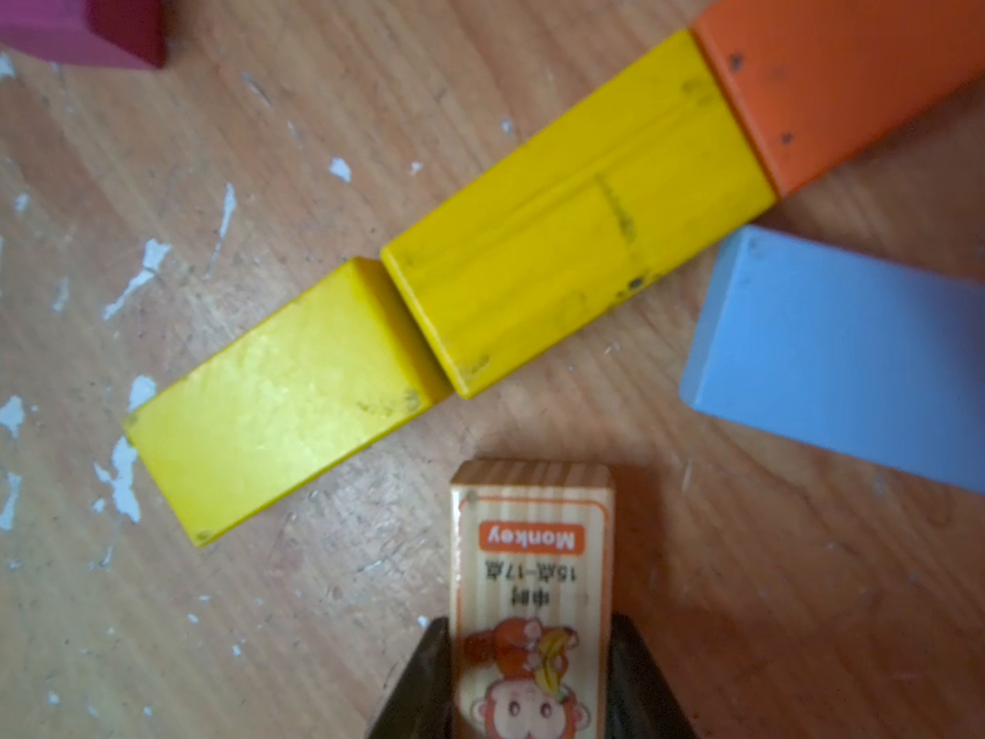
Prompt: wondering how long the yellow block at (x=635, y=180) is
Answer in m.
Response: Roughly 0.059 meters.

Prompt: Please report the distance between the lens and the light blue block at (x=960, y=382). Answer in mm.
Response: Roughly 72 millimeters.

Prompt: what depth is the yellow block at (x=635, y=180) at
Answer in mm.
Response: Roughly 75 millimeters.

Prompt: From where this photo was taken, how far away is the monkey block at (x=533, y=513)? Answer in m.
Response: Roughly 0.081 meters.

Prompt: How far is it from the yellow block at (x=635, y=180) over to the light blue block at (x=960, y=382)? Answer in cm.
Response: Roughly 5.8 centimeters.

